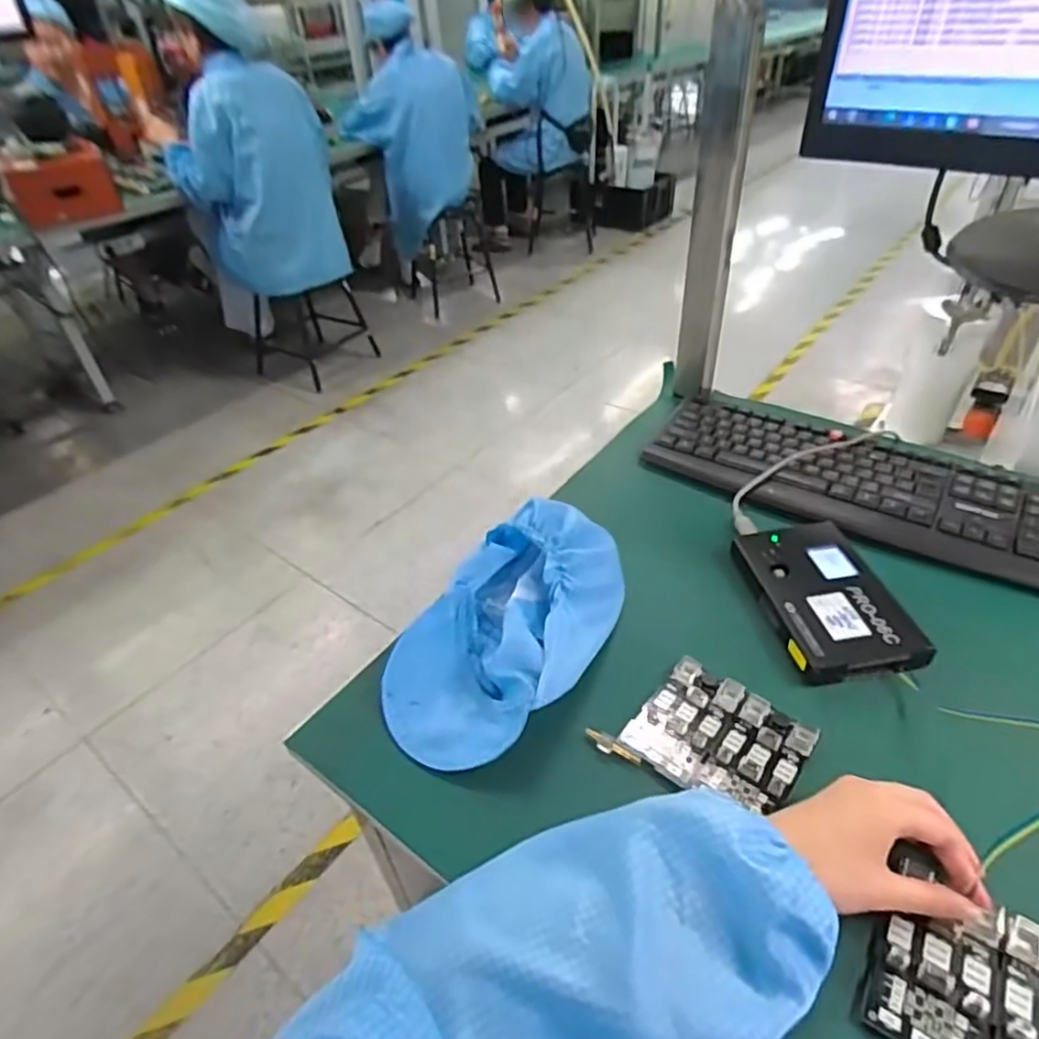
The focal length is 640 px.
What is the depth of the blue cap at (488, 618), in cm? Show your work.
Edge pixels: (600, 526), (407, 756)
Actual size ≈ 25.5 cm
Size in the image = sqrt((600 - 407)^2 + (756 - 526)^2) = 300 px
Depth = focal length * actual size / size in the image = 640 * 25.5 / 300 = 54.4 cm
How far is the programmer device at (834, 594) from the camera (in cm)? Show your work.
Edge pixels: (734, 537), (933, 657)
Actual size ≈ 20.2 cm
Size in the image = sqrt((933 - 734)^2 + (657 - 537)^2) = 232 px
Depth = focal length * actual size / size in the image = 640 * 20.2 / 232 = 55.7 cm
